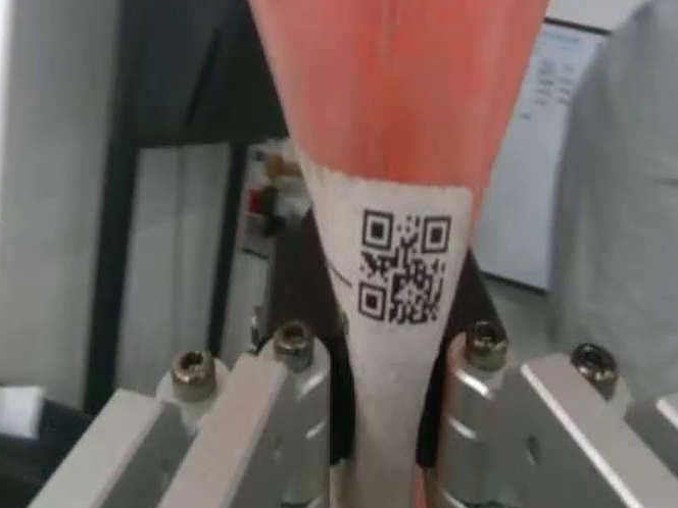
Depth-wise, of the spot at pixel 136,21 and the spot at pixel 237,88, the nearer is the spot at pixel 136,21.
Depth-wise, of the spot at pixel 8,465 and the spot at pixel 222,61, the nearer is the spot at pixel 8,465.
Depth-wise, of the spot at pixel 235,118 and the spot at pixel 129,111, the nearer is the spot at pixel 129,111.
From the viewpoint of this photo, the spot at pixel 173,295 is 1160 millimetres away.
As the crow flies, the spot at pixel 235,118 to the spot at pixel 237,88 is 43 millimetres.
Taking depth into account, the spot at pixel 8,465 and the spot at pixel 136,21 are 467 millimetres apart.
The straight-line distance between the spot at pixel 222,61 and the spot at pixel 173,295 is 484 millimetres.
